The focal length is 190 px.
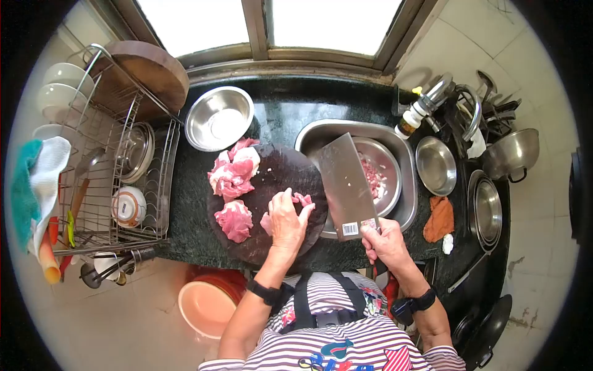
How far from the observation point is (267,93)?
531 mm

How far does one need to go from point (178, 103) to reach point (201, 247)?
16.29 inches

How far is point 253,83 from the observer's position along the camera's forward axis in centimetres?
49.7

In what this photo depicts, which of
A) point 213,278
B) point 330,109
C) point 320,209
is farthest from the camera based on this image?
point 213,278

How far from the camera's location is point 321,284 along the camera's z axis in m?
0.380

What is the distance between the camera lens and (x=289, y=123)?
0.533 m

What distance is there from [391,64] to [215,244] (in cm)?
74.8

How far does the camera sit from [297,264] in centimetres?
49.2

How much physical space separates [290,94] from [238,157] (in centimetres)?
26.6

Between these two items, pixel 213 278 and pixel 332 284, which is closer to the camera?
pixel 332 284

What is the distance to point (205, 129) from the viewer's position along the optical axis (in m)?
0.513

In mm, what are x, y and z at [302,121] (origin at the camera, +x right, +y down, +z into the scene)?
(22, -219, 534)

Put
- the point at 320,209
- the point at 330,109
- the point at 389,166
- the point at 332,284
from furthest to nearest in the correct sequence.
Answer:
the point at 389,166 > the point at 330,109 > the point at 320,209 > the point at 332,284

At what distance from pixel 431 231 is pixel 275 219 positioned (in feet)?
1.622

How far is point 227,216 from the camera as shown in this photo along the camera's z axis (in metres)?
0.431

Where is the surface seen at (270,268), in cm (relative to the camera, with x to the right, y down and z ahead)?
(-4.7, 13.5, 33.5)

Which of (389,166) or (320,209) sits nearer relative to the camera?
(320,209)

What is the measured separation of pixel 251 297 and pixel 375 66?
0.675 m

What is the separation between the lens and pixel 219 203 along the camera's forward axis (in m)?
0.448

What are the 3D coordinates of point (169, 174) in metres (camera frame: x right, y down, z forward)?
(-0.374, -0.062, 0.475)

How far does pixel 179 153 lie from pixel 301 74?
1.469 ft

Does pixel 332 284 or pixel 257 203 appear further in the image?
pixel 257 203

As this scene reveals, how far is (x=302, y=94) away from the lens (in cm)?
53.0
